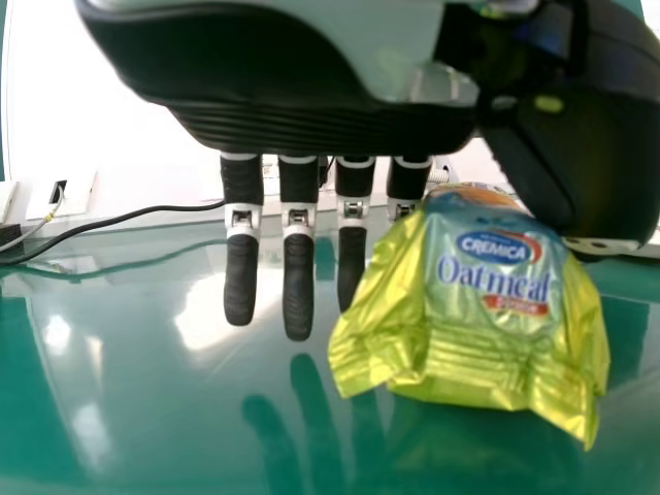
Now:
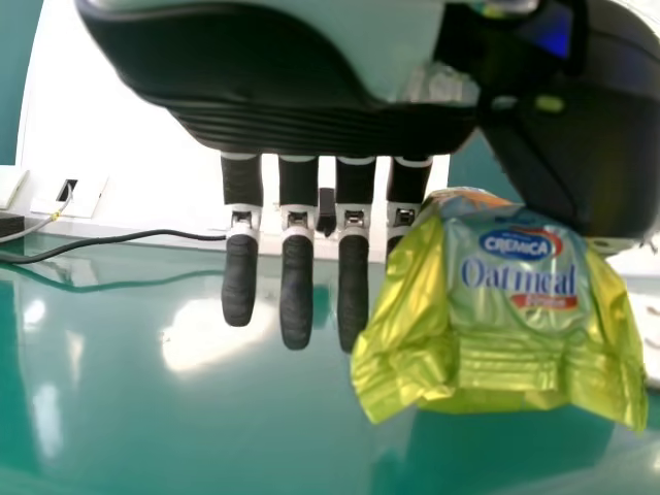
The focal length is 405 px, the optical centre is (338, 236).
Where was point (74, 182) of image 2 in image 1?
[64, 182]
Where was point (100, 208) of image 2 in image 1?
[93, 202]
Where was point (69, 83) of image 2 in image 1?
[41, 86]
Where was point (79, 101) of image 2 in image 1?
[55, 101]
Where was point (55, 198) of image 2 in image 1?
[47, 201]
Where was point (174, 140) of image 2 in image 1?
[156, 120]
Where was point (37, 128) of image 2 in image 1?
[18, 137]
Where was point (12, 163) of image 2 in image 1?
[3, 178]
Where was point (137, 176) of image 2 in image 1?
[125, 163]
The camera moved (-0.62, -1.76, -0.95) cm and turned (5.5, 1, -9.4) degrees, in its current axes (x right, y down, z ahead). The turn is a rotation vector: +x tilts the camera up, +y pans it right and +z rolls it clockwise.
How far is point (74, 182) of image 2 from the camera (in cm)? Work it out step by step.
Match in image 1: (64, 182)
Lens distortion: too large to triangulate
Depth ≈ 55.1 cm
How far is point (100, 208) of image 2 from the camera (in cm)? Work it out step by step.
Match in image 1: (93, 202)
Lens distortion: too large to triangulate
Depth ≈ 52.7 cm
